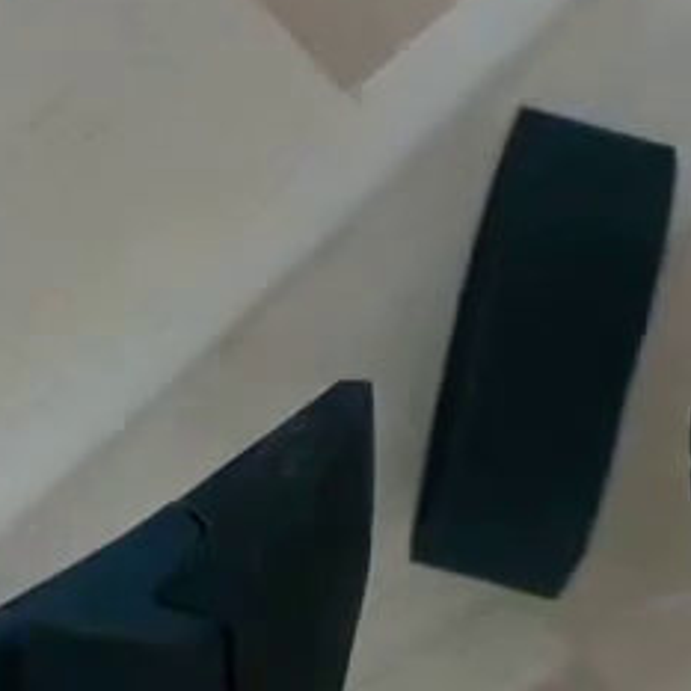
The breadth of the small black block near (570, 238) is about 2.2 cm.
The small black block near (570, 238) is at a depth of 11.6 cm.
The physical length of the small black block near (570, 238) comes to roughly 5.7 cm.
